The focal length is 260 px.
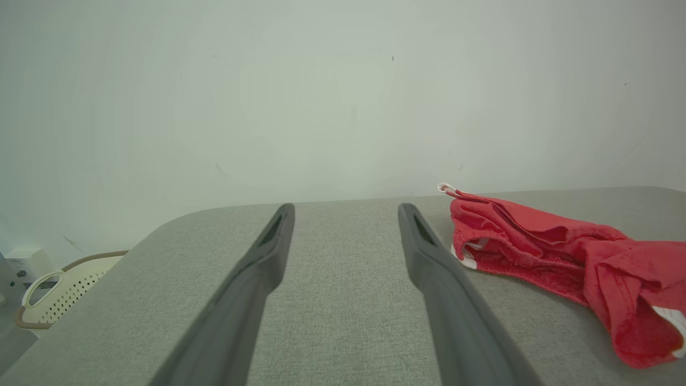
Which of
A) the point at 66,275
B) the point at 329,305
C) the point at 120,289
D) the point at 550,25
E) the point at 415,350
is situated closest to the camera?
the point at 415,350

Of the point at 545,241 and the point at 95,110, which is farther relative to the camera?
the point at 95,110

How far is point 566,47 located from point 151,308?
0.824 meters

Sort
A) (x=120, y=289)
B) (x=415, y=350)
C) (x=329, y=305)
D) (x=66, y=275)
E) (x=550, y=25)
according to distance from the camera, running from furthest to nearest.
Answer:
(x=66, y=275) → (x=550, y=25) → (x=120, y=289) → (x=329, y=305) → (x=415, y=350)

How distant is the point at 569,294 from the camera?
23.0cm

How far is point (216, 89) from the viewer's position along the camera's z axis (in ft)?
1.733

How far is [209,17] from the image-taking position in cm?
48.3

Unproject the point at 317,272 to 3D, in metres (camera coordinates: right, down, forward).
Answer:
(-0.026, 0.092, 0.282)

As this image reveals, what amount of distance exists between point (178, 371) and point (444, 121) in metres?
0.607

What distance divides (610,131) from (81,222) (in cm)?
129.4

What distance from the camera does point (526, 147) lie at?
59.8cm

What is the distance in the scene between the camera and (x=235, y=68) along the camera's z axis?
1.696ft

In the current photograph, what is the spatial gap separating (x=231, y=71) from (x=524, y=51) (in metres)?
0.598

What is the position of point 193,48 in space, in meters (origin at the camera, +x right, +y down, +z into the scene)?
(-0.287, -0.267, 0.500)

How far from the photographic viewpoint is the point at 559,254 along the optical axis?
0.245 meters

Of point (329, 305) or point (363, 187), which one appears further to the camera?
point (363, 187)

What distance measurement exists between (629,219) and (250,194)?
678 millimetres

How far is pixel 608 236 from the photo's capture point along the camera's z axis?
24.3cm

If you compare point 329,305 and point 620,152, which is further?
point 620,152

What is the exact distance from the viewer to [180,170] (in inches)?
22.98

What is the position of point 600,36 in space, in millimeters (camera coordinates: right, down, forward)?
(545, -314, 518)

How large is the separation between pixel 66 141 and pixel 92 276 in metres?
0.337

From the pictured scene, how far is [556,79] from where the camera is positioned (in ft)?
1.794
